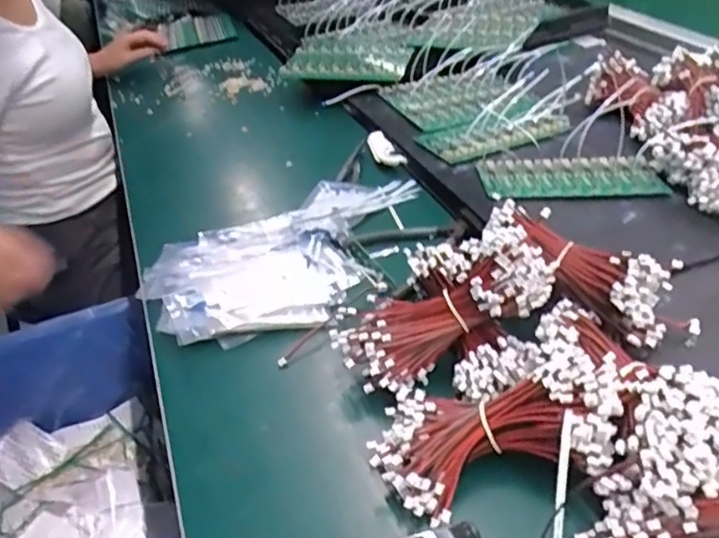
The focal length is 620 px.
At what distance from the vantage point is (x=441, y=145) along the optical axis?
0.78 m

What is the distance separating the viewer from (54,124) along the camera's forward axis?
2.687ft

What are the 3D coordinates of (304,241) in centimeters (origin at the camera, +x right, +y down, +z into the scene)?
(-5.7, -2.8, 63.8)

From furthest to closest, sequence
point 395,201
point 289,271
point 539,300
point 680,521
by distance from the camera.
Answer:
point 395,201
point 289,271
point 539,300
point 680,521

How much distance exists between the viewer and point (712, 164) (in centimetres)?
62.2

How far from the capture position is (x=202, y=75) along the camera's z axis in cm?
110.0

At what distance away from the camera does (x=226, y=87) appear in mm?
1032

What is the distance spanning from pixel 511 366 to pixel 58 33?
2.462 ft

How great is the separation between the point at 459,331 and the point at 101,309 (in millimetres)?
546

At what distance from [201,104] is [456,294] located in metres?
0.68

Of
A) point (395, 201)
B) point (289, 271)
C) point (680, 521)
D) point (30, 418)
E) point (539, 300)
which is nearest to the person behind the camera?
point (680, 521)

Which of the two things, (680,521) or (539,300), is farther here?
(539,300)

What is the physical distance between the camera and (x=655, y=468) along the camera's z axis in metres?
0.37

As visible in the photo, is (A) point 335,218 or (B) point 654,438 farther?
(A) point 335,218

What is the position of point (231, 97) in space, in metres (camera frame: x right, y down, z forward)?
(-0.214, -0.286, 1.027)

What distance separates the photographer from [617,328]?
1.626ft

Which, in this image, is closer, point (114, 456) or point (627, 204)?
point (627, 204)

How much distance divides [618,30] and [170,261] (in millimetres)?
919

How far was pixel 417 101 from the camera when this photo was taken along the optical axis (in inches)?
33.22

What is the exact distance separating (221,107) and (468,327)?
24.83 inches

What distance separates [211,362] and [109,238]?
48.8 centimetres

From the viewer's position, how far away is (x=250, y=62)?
109.8cm

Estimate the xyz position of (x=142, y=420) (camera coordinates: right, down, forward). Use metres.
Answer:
(-0.315, 0.221, 0.895)
